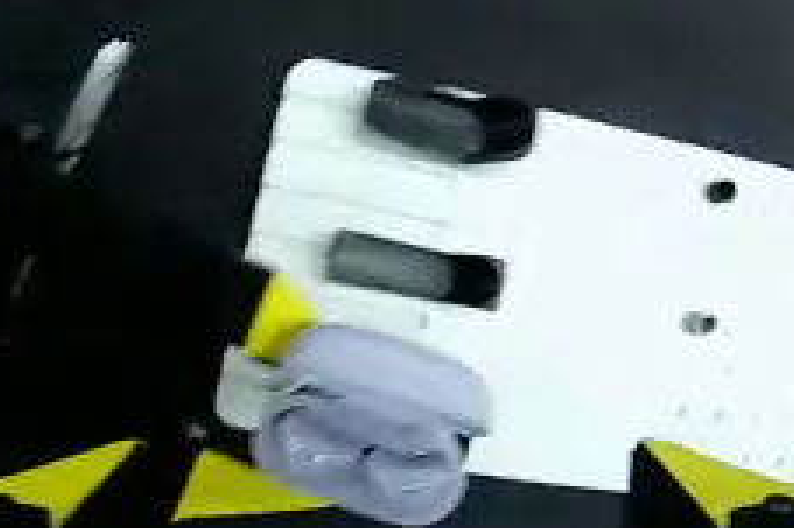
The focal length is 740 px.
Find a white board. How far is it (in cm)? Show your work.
Location: (617, 250)
Opposite edges: (516, 477), (597, 122)
Size in the image = √((597 − 516)² + (477 − 122)²) = 364 px
Actual size ≈ 15.6 cm
Distance from the camera = focal length × actual size / size in the image = 740 × 15.6 / 364 = 31.7 cm
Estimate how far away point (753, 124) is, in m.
0.33
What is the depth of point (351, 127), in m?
0.31
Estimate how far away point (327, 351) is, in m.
0.15
